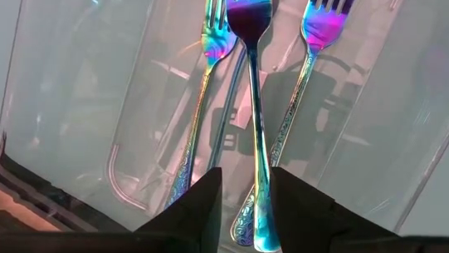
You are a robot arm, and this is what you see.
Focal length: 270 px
Q1. Suppose the iridescent fork near 323,19 and the dark-handled fork near 249,6 trade spots. Would the iridescent fork near 323,19 then be the one farther left in the image?
A1. yes

Q2. After a horizontal flip of this photo, the iridescent fork near 323,19 would be on which side of the gripper: left or right?
A2. left

